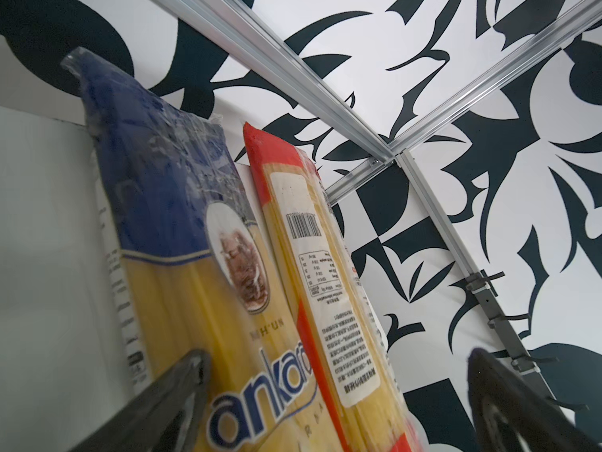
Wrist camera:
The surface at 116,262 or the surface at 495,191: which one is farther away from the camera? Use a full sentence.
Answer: Seen from the camera, of the surface at 116,262 and the surface at 495,191 the further one is the surface at 495,191.
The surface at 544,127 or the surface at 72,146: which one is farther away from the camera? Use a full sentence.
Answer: Seen from the camera, of the surface at 544,127 and the surface at 72,146 the further one is the surface at 544,127.
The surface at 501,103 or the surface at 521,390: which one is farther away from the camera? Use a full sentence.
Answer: Seen from the camera, of the surface at 501,103 and the surface at 521,390 the further one is the surface at 501,103.
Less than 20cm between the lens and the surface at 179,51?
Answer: No
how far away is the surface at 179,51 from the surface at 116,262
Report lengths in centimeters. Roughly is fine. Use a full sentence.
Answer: The direct distance between the surface at 116,262 and the surface at 179,51 works out to 22cm.
